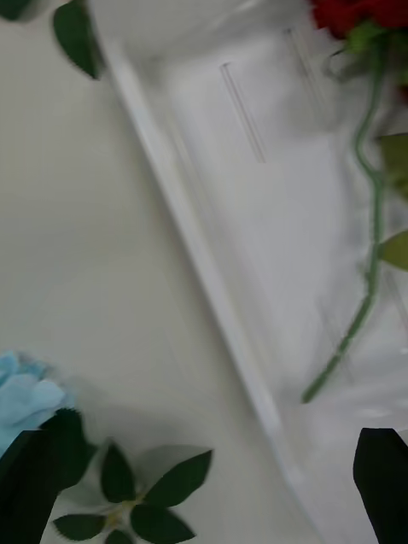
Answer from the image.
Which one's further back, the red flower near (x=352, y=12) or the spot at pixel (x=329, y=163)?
the spot at pixel (x=329, y=163)
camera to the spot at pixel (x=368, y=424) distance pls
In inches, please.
approximately 9.8 inches
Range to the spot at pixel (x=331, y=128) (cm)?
approximately 22.7 centimetres
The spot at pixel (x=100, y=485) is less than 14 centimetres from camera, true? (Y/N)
N
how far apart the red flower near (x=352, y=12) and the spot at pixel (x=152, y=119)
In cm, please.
approximately 12.7 centimetres
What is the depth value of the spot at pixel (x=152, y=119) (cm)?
approximately 22.2 centimetres
